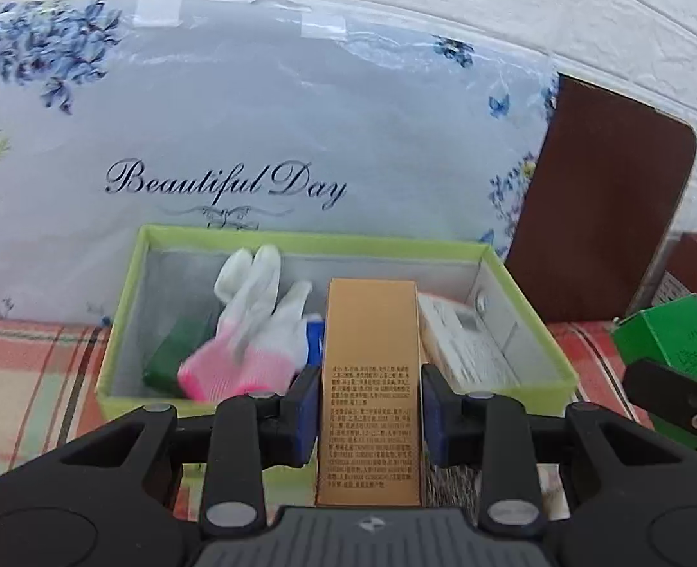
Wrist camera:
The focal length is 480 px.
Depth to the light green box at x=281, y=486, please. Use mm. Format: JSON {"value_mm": 259}
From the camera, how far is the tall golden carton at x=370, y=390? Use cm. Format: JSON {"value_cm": 13.9}
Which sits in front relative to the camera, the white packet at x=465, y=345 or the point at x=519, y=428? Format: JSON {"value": "point at x=519, y=428"}
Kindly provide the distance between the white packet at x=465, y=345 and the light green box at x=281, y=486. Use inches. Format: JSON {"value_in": 6.5}
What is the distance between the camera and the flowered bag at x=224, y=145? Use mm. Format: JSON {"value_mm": 300}
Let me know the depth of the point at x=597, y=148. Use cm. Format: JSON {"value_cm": 35.8}
